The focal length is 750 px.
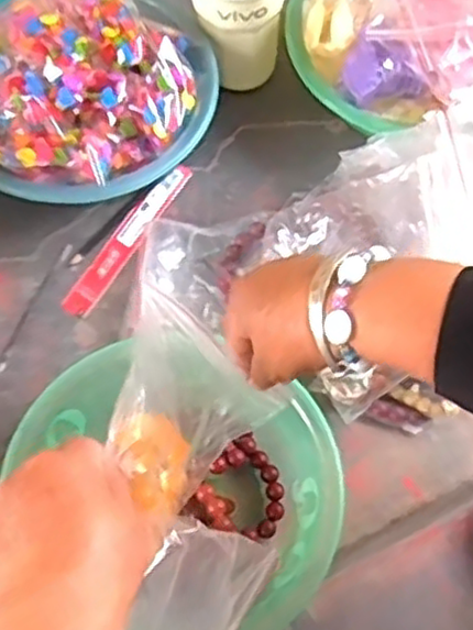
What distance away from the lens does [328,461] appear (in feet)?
1.768

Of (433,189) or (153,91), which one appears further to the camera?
(153,91)

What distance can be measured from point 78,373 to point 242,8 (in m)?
0.339

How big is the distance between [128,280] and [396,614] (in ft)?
1.377

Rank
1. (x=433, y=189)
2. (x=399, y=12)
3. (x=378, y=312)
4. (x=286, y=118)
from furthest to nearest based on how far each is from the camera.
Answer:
(x=286, y=118), (x=399, y=12), (x=433, y=189), (x=378, y=312)

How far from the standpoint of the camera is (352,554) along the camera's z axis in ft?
1.903

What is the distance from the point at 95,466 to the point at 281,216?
359 mm

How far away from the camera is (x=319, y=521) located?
1.741 feet

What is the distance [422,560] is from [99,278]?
424 mm

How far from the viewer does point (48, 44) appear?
64.0cm

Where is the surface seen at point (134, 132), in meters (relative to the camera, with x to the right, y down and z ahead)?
(-0.085, -0.152, 0.653)

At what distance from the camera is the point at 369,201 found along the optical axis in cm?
58.2

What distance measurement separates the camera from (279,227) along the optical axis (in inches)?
25.00

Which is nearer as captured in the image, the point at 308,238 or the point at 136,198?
the point at 308,238

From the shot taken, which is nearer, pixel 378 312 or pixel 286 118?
pixel 378 312

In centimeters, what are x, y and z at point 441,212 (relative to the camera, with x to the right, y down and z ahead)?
(15.2, -7.5, 56.0)

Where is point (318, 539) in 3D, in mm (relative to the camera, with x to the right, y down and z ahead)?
(58, 159, 522)

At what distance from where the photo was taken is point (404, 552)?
2.446ft

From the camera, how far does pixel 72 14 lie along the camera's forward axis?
66.9cm

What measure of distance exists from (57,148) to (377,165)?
257 millimetres

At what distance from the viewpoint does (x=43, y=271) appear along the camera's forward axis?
0.686 m

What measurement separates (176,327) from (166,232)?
22.7cm

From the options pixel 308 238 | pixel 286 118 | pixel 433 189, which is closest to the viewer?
pixel 433 189
